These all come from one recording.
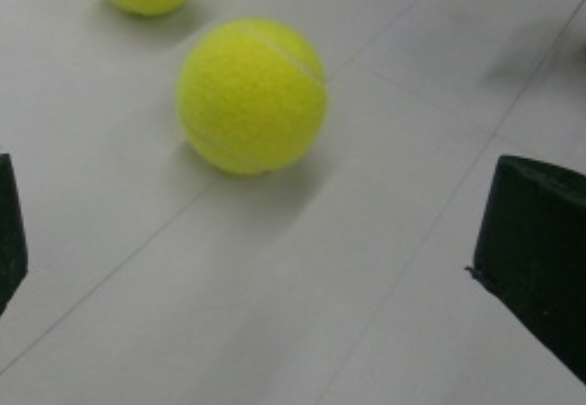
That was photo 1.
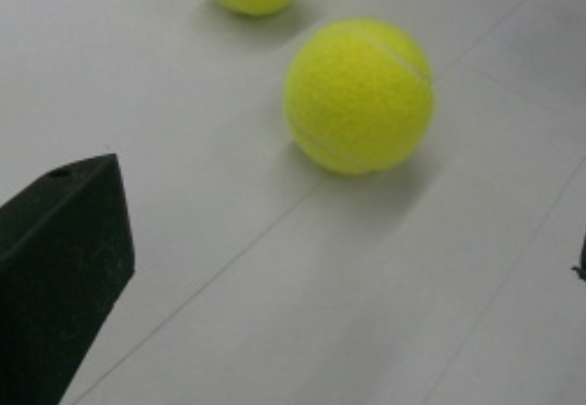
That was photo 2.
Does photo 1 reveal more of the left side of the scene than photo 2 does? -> no
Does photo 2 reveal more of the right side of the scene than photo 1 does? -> no
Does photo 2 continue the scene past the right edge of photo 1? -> no
